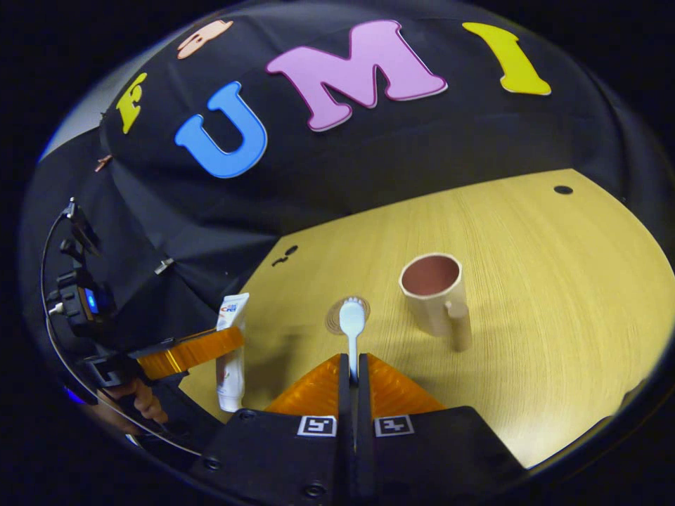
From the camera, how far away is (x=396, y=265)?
1.439 ft

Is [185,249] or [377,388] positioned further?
[185,249]

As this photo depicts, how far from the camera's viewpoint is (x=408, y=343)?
28.5cm

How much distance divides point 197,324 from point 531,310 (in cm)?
121.4

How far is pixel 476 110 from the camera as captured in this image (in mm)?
349

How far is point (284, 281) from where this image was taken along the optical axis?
61.5cm

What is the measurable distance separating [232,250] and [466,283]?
0.820m

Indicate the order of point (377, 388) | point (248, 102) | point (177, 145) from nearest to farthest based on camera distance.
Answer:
point (377, 388)
point (248, 102)
point (177, 145)

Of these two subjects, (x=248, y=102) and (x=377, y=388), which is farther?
(x=248, y=102)

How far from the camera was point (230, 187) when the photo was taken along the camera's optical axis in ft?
2.199

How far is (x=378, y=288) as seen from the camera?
41.2 cm

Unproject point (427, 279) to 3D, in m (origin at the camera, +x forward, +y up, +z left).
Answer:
(0.288, -0.040, -0.122)

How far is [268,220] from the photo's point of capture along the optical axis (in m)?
0.780

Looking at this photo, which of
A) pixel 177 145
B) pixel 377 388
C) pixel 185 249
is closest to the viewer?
pixel 377 388

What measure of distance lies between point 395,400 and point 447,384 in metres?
0.193

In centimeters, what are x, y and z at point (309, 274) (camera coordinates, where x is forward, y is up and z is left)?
(58.0, -6.2, 7.4)

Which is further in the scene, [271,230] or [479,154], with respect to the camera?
[271,230]

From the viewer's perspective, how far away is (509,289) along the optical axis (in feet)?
0.844

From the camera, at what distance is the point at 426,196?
0.606 m

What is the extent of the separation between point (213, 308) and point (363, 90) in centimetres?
109.4

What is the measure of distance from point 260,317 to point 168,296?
627mm

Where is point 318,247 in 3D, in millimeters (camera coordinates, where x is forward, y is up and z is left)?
(684, 21, 56)

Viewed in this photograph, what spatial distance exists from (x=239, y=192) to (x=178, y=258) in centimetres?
45.8
